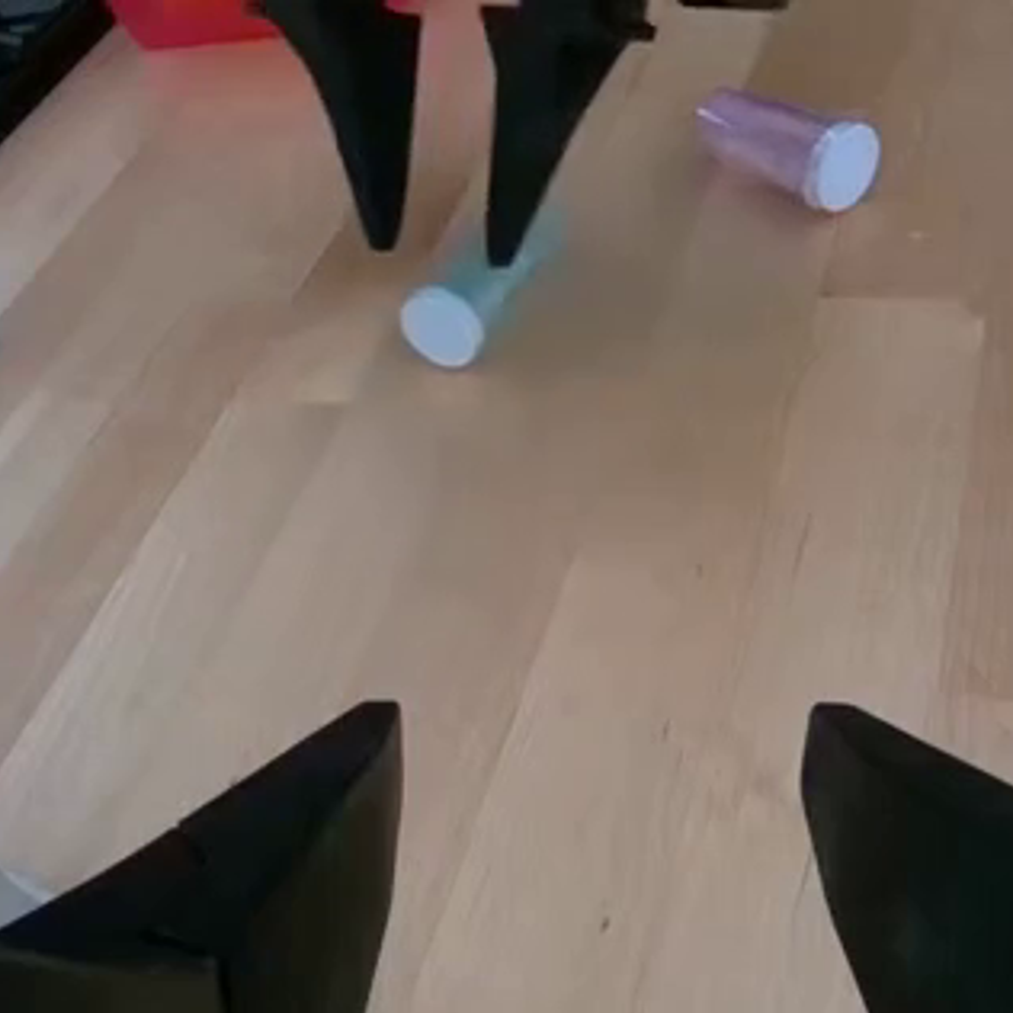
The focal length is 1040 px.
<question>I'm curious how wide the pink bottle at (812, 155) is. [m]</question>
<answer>0.024 meters</answer>
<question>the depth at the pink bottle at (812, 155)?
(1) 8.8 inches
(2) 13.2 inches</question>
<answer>(2)</answer>
